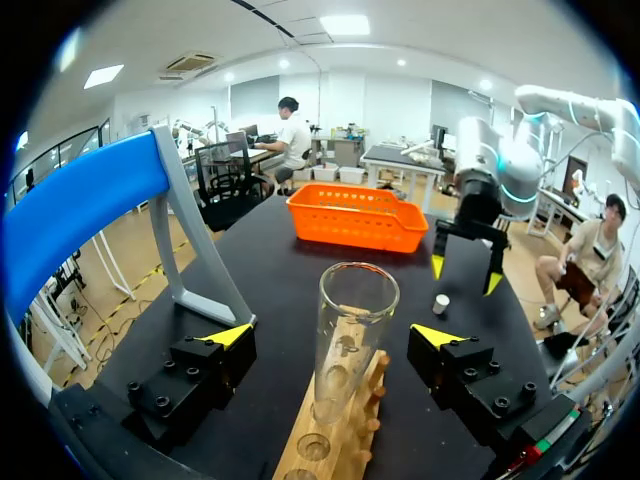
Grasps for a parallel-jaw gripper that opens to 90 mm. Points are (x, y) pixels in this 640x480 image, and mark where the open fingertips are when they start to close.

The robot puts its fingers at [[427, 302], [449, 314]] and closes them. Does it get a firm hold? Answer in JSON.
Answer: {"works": true}

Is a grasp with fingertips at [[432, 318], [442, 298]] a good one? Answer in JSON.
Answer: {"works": true}

